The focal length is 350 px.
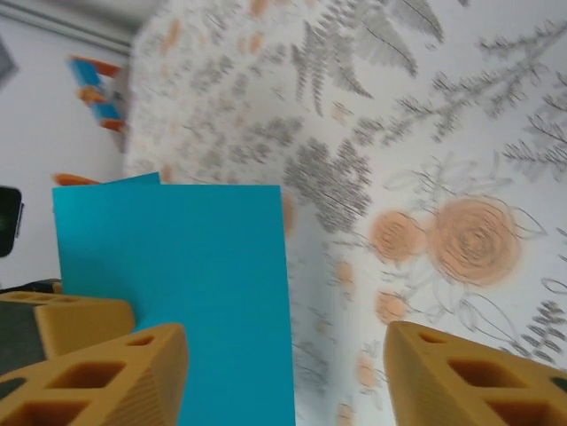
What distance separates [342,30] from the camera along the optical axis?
9.07 inches

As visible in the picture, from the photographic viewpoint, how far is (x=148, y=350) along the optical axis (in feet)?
0.246

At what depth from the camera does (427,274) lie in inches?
6.86

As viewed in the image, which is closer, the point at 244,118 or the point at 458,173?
the point at 458,173

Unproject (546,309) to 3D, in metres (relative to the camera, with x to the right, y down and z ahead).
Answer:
(0.102, 0.038, 0.135)

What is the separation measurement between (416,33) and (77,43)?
725mm

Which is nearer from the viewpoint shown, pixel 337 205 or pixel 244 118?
pixel 337 205

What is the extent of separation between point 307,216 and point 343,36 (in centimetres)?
12.2

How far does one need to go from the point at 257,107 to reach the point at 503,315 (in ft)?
0.788

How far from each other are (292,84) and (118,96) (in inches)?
23.35

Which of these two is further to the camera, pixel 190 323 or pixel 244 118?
pixel 244 118

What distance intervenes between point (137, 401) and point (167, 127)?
0.465m

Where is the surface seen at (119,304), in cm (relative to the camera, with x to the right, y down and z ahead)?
(-8.1, 4.6, 17.1)

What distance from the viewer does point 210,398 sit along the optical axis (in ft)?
0.557

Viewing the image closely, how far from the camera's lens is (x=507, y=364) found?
0.226ft

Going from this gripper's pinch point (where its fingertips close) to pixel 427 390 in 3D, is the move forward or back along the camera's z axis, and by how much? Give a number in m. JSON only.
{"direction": "back", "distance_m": 0.024}

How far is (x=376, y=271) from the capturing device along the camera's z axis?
0.198 m

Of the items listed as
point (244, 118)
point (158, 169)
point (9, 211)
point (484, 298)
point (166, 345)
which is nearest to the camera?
point (166, 345)

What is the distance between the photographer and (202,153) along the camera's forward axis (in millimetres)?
390

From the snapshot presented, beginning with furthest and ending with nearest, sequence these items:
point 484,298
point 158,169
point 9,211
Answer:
point 158,169, point 9,211, point 484,298

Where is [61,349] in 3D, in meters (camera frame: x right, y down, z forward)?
(-0.097, 0.059, 0.151)

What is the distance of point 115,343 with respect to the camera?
78mm

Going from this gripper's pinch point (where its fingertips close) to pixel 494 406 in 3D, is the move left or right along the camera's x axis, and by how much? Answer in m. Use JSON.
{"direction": "right", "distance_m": 0.035}

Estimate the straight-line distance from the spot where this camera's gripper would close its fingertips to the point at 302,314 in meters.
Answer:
0.158

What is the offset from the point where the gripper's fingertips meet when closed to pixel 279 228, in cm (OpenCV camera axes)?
(-0.3, -2.6, 7.4)

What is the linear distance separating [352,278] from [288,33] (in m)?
0.198

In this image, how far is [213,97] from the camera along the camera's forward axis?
0.377 metres
